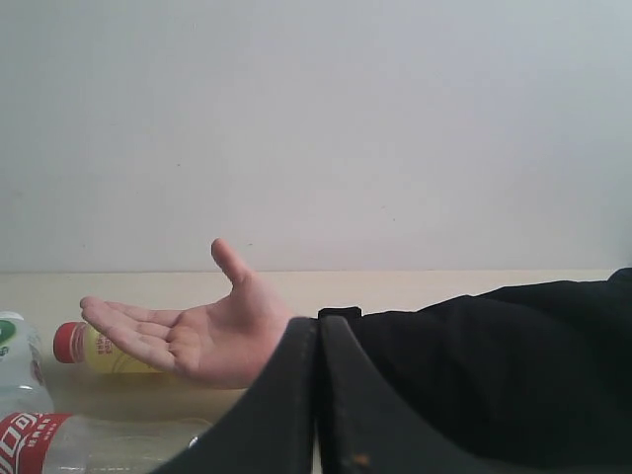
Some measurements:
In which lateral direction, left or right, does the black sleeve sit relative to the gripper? right
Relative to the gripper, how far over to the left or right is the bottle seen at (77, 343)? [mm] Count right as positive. -229
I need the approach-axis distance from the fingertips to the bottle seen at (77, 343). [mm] 311
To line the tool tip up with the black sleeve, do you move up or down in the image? down
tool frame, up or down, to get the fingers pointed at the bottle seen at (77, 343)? down
